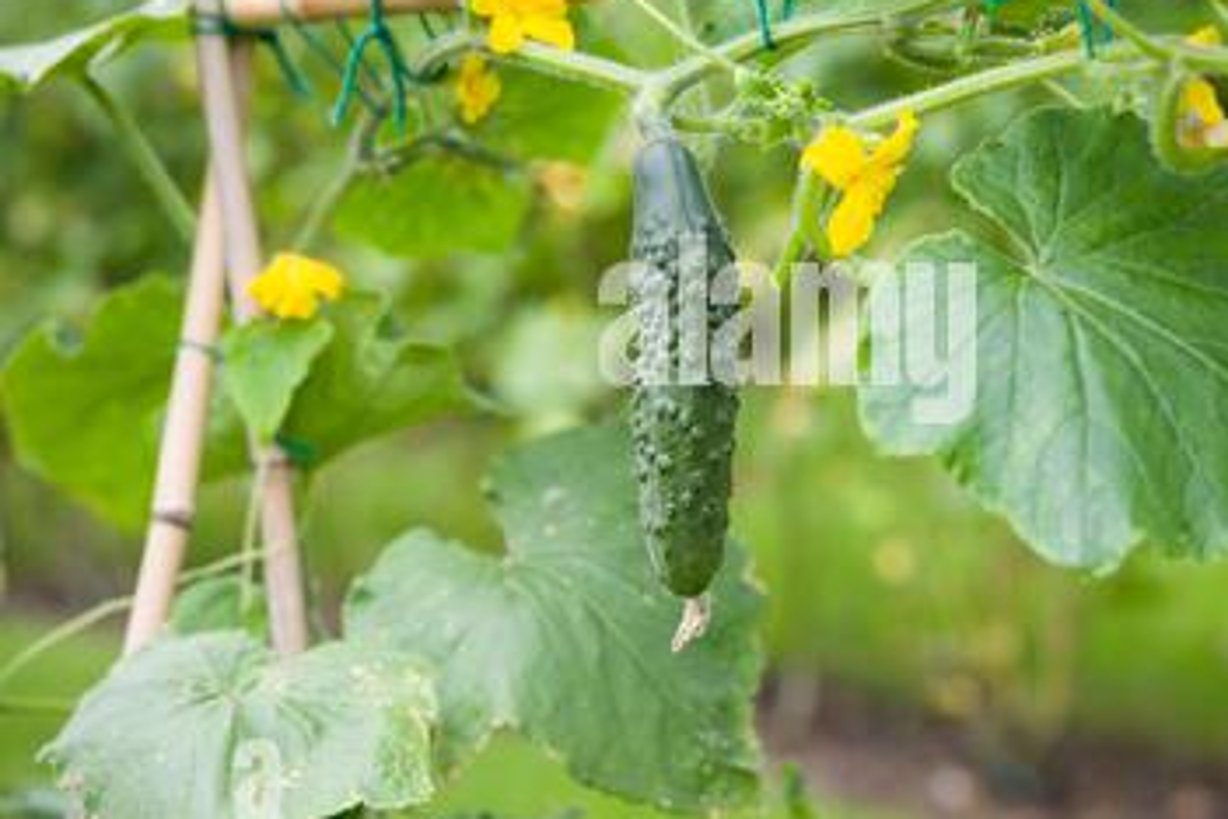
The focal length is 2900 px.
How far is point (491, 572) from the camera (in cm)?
87.0
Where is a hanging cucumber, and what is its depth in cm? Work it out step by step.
Pixel: (680, 376)
Edges: (669, 138), (690, 638)
Size in the image = √((690 − 669)² + (638 − 138)²) = 500 px
Real size ≈ 11.9 cm
Depth = focal length × real size ÷ size in the image = 2900 × 11.9 ÷ 500 = 69.0 cm
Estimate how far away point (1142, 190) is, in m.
0.725
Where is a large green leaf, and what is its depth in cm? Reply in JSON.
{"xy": [1142, 355], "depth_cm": 69.8}
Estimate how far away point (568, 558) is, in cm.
87.8
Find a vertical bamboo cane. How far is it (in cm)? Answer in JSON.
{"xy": [239, 306], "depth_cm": 91.6}
